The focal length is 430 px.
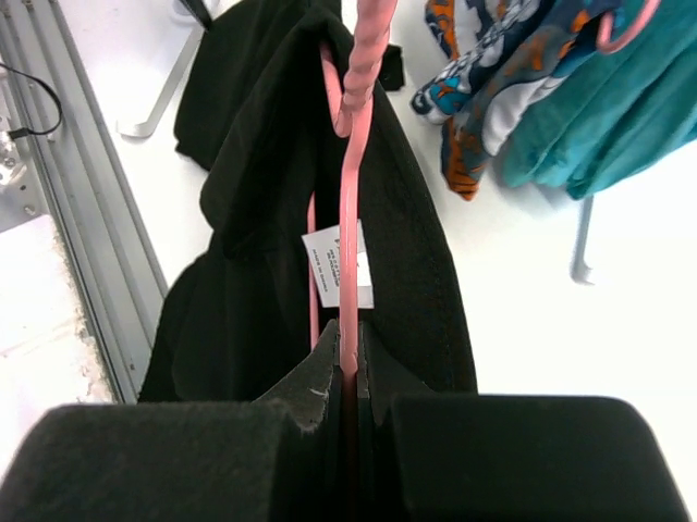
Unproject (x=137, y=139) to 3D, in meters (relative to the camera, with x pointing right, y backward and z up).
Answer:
(-0.248, -0.487, 0.143)

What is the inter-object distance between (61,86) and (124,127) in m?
0.113

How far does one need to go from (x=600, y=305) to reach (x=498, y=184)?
16.4cm

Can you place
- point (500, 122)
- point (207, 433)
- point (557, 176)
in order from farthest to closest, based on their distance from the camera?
point (557, 176), point (500, 122), point (207, 433)

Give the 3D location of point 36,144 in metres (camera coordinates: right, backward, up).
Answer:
(-0.372, -0.497, 0.141)

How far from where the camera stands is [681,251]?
44.9 centimetres

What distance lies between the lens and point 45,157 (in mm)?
494

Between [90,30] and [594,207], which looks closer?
[594,207]

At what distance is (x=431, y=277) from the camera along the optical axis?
143 mm

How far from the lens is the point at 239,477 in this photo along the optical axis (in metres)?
0.030

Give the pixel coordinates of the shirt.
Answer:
(251, 218)

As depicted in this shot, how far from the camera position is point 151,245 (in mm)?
454

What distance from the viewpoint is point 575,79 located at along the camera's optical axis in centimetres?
30.0

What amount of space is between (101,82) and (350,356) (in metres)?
0.559

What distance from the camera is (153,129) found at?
0.489 metres

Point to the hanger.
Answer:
(349, 218)

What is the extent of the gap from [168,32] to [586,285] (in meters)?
0.572

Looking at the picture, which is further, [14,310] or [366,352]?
[14,310]

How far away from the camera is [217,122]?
1.531ft
